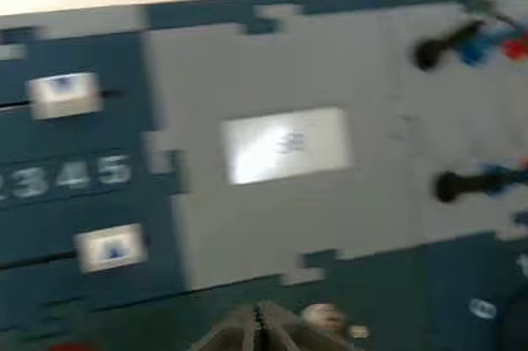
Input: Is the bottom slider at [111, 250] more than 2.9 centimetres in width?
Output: no
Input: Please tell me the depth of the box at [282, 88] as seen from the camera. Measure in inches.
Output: around 8.4 inches
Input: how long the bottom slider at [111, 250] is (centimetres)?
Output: around 2.3 centimetres
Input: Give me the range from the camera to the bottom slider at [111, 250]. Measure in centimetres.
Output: around 19.7 centimetres
